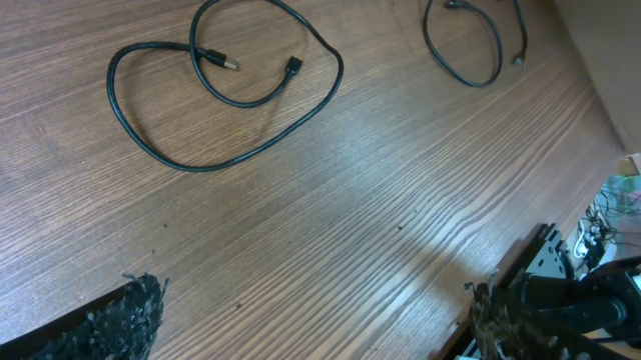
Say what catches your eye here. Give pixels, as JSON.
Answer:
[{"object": "cable", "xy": [339, 68]}]

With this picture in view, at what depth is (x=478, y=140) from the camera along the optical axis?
0.505 m

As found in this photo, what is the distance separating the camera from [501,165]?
20.54 inches

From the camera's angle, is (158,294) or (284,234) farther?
(284,234)

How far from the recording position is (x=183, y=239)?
29.9 centimetres

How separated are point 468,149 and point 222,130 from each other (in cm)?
36.2

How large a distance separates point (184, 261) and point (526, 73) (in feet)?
2.133

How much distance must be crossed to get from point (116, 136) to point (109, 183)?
0.043 metres

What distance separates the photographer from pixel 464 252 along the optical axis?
45.3 cm

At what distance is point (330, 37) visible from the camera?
41.1 centimetres

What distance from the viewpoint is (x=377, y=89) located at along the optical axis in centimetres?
43.1

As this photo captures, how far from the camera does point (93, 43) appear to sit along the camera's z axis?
29.2 cm

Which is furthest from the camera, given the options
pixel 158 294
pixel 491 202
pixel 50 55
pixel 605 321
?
pixel 491 202

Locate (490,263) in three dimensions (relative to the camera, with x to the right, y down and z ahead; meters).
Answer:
(0.248, 0.121, 0.474)

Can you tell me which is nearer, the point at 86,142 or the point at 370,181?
the point at 86,142

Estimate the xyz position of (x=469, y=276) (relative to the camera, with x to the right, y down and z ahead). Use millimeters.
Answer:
(206, 134, 451)

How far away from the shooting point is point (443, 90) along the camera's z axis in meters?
0.489

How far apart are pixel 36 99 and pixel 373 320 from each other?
388 mm
